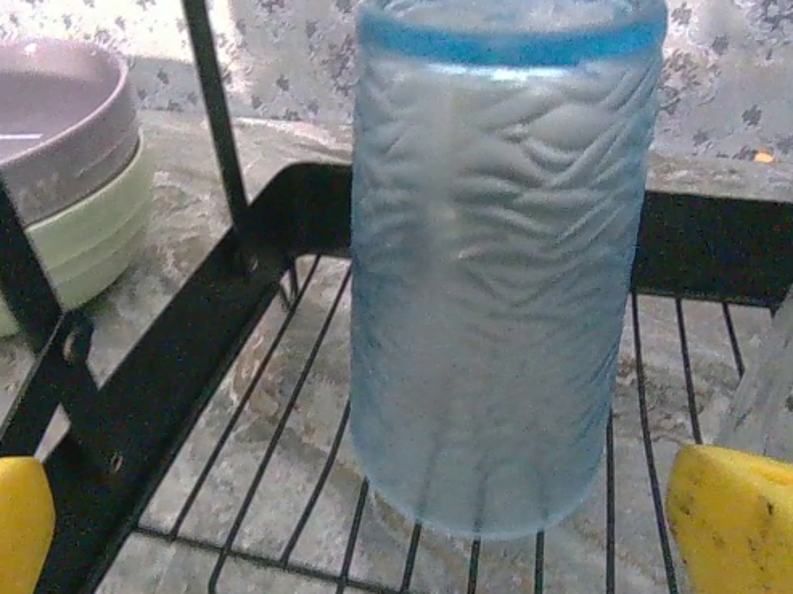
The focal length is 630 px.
### Sharing only one half of the picture, left or right, which half would mostly show the dish rack at [723, 251]?
right

### To keep a napkin apart from the dish rack at [723, 251], which side of the photo, left or right, should it be placed on?
left

